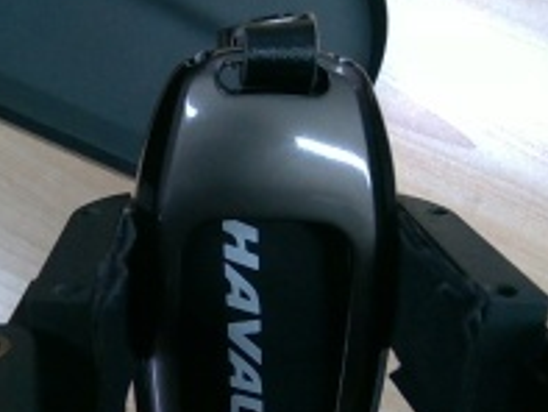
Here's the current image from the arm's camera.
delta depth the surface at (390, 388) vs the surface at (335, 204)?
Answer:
Around 24.7 centimeters deeper.
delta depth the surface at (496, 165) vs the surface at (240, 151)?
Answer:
Around 23.5 centimeters deeper.
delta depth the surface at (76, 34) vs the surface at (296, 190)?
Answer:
Around 21.7 centimeters deeper.
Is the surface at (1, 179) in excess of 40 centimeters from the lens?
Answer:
no
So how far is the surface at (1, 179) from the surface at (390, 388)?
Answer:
23.9 centimeters or so.
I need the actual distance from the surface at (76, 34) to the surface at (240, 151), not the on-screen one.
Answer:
They're about 25.1 centimeters apart.
